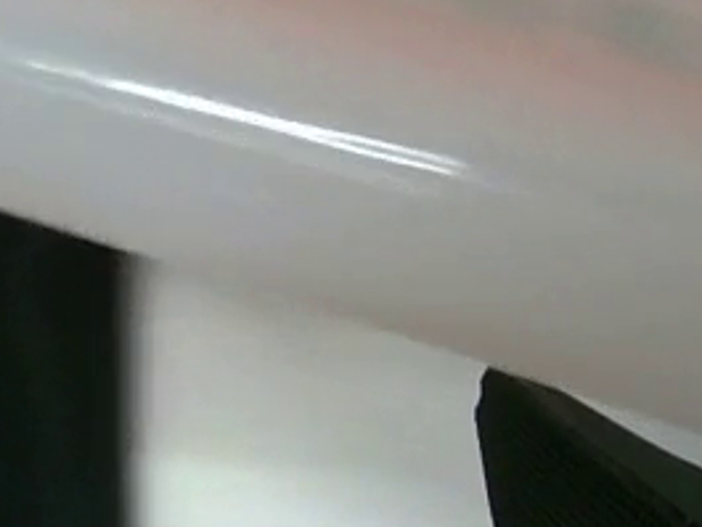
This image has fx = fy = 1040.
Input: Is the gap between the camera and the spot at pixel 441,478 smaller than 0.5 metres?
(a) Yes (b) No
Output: (a) Yes
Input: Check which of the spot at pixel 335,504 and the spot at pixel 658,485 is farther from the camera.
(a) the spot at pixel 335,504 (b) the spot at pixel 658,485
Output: (a) the spot at pixel 335,504
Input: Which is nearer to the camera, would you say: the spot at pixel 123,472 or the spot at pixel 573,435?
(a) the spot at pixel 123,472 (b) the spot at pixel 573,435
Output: (b) the spot at pixel 573,435
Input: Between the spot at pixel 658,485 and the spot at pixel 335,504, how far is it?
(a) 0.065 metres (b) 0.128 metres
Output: (b) 0.128 metres
